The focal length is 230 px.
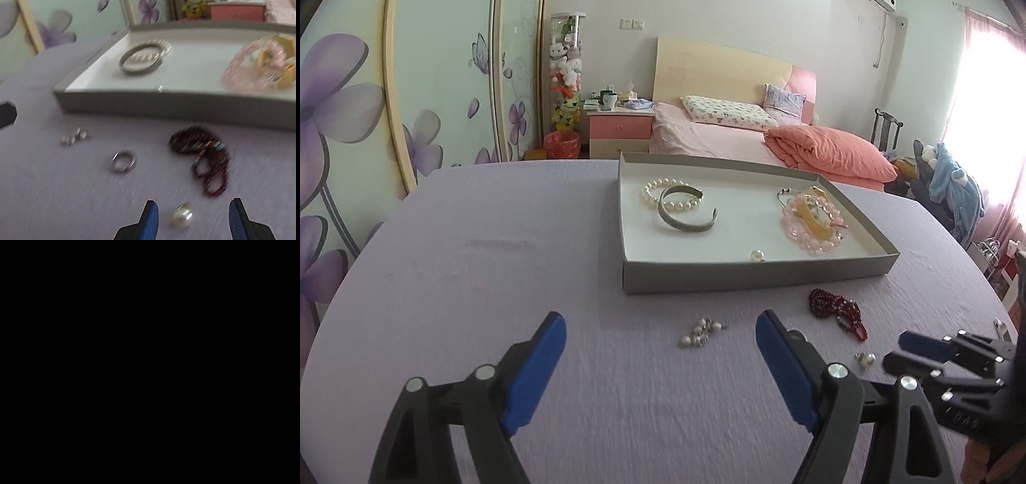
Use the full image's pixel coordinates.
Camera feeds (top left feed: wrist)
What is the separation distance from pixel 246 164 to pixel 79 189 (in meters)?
0.140

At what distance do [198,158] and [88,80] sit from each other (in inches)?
8.62

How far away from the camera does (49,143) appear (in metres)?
0.253

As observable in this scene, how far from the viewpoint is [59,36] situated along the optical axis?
3.333ft

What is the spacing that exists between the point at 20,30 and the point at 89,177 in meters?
0.841

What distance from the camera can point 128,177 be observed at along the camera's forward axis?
0.186m

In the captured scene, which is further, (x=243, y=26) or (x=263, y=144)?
(x=243, y=26)

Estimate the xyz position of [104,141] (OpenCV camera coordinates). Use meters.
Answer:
(-0.043, 0.020, 0.227)

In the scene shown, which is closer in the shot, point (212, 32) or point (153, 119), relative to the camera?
point (153, 119)

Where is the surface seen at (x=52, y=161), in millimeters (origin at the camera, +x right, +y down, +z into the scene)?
(-101, 40, 228)

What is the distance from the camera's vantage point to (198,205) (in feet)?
0.492

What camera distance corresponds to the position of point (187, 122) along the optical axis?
0.707ft

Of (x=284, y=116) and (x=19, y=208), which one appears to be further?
(x=19, y=208)

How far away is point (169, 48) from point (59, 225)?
279 mm

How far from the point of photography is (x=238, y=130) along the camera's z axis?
192 mm

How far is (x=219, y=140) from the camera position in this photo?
188 mm

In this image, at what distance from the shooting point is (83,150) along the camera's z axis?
0.225 meters
